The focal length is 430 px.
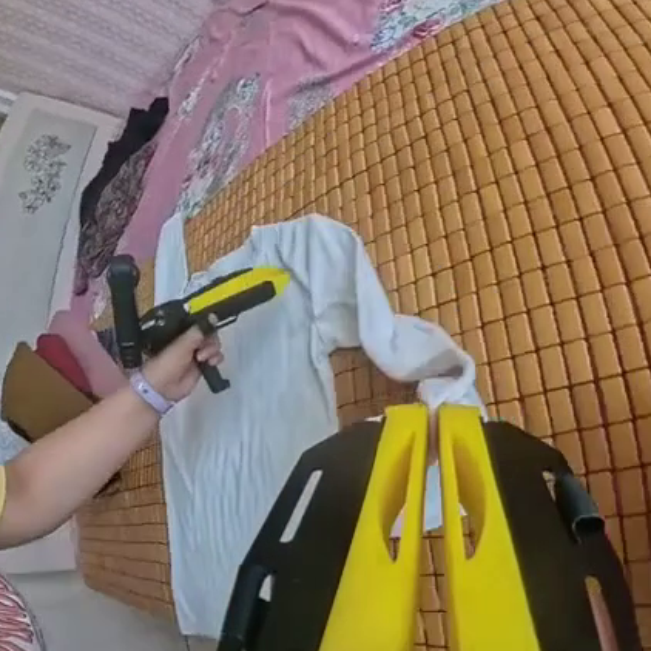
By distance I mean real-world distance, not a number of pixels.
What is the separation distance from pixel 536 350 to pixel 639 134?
23.9 centimetres

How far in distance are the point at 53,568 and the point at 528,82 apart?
1821 millimetres

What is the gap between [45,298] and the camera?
1574mm

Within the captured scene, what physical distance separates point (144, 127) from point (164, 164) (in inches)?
14.13

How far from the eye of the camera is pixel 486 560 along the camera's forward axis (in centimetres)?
6.3

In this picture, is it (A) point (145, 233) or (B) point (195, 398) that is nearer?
(B) point (195, 398)

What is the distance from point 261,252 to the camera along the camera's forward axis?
69.7 centimetres

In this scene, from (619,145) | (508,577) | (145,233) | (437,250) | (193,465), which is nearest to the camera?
(508,577)

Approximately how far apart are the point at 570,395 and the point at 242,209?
2.153ft

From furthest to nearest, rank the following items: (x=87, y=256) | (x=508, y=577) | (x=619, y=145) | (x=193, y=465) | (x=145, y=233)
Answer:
1. (x=87, y=256)
2. (x=145, y=233)
3. (x=193, y=465)
4. (x=619, y=145)
5. (x=508, y=577)

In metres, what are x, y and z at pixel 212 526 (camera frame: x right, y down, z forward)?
(-0.196, 0.313, 0.649)

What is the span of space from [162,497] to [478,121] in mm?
818

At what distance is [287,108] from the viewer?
79.6 cm

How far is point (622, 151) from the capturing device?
33.3cm

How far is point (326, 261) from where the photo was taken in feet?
1.910

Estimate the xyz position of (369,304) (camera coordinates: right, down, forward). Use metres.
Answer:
(0.047, -0.023, 0.478)

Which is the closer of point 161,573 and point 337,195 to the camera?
point 337,195

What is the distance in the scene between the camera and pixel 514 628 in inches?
1.98

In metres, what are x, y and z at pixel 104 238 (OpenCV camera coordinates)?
(-0.756, -0.309, 1.410)

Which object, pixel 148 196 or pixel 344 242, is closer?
pixel 344 242

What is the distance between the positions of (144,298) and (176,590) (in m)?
0.656

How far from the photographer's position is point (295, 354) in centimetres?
58.5

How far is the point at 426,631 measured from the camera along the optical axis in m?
0.329
